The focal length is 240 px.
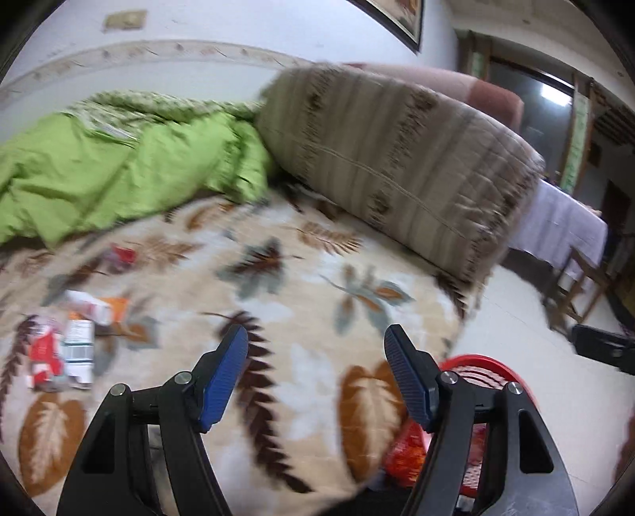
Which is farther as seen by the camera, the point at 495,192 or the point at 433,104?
the point at 433,104

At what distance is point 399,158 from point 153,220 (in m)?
0.583

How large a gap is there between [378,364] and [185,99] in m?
0.900

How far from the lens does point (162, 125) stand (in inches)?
21.87

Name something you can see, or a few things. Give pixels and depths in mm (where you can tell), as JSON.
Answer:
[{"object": "white carton", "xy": [79, 349]}, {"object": "wooden chair", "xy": [584, 286]}, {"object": "green quilt", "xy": [118, 167], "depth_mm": 428}, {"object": "big striped brown pillow", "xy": [397, 158], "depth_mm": 460}, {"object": "small red scrap", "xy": [122, 254], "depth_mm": 307}]

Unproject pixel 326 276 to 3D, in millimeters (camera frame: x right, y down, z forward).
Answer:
(15, 19, 400)

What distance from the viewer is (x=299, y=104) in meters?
0.558

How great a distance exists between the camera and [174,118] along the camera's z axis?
1.938 feet

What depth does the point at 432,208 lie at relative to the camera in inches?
16.76

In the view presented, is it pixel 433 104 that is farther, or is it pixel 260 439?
pixel 433 104

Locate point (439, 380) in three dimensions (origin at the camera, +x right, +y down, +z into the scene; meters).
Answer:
(0.044, 0.042, 0.073)

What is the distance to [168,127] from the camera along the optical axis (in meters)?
0.557

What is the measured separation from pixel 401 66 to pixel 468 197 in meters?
0.623

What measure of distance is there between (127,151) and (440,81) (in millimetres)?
925

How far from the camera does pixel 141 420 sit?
54mm

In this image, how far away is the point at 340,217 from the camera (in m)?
0.639

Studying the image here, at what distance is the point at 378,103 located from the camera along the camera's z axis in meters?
0.444

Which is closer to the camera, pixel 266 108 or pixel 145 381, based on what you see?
pixel 145 381
